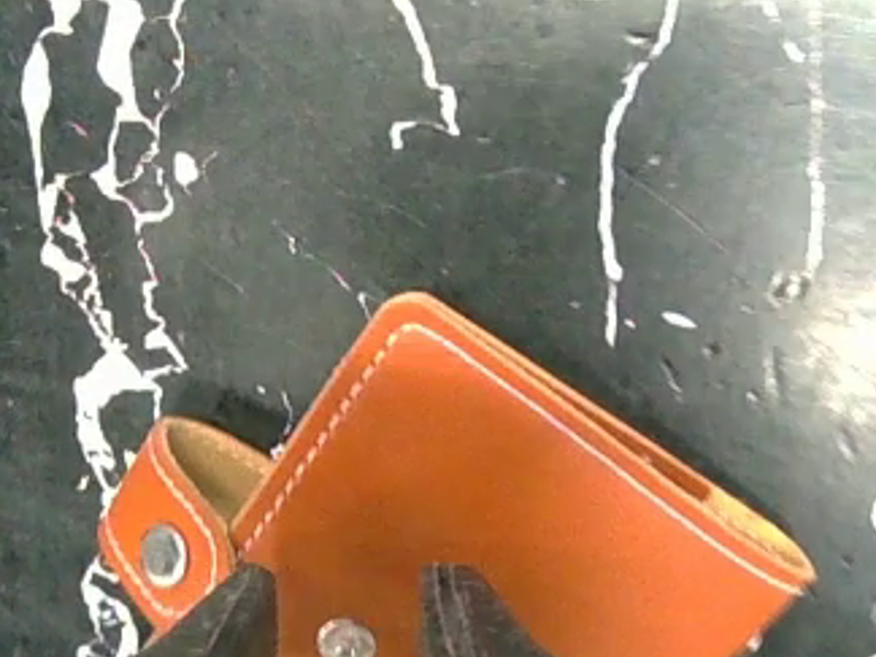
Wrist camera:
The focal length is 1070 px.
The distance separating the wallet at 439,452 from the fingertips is 2.3 cm.
